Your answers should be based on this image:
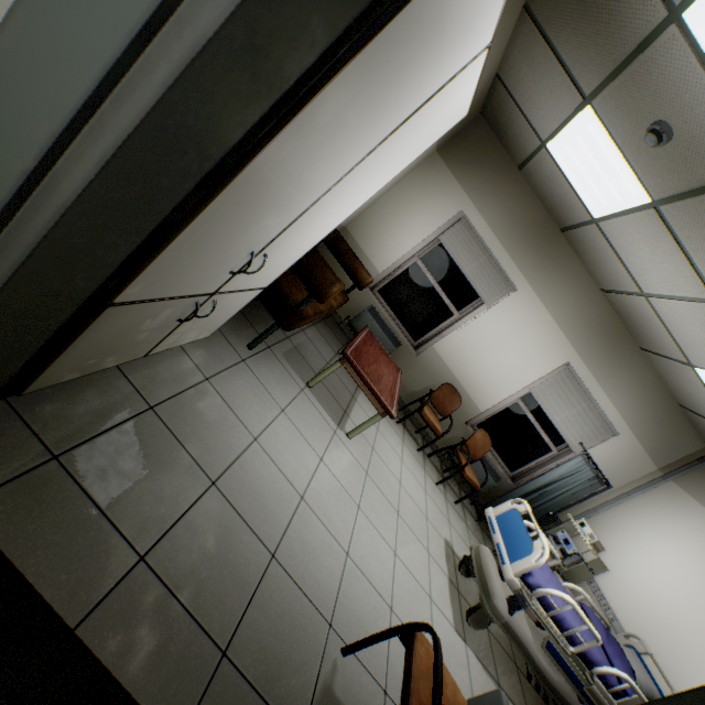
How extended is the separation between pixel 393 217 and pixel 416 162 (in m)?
0.76

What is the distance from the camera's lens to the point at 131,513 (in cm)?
142

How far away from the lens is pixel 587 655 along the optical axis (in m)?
2.97

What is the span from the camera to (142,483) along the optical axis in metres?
1.53

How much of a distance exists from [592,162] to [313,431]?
3535mm

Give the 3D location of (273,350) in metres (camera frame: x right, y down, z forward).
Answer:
(-0.73, -0.02, 3.27)

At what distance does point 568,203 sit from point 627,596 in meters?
4.67

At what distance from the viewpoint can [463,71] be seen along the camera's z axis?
132cm

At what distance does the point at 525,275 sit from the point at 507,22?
2.95m

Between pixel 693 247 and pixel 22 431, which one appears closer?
pixel 22 431

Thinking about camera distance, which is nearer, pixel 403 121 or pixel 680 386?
pixel 403 121

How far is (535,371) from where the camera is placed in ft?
17.4

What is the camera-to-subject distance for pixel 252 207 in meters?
1.16

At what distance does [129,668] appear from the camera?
1136mm

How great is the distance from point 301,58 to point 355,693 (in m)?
2.51

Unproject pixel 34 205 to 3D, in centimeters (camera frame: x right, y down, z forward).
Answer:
(-49, -23, 55)

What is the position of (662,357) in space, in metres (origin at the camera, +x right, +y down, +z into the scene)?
(3.97, 0.06, 4.51)

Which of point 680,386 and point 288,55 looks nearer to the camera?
point 288,55

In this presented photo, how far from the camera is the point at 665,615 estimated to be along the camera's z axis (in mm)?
3781

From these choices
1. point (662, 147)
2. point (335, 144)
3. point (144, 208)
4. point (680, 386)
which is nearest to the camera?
point (144, 208)

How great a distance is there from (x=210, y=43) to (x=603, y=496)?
7007 millimetres

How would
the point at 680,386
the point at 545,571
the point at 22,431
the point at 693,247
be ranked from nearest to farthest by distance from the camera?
the point at 22,431 < the point at 693,247 < the point at 545,571 < the point at 680,386

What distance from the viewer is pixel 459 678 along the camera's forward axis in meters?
2.61
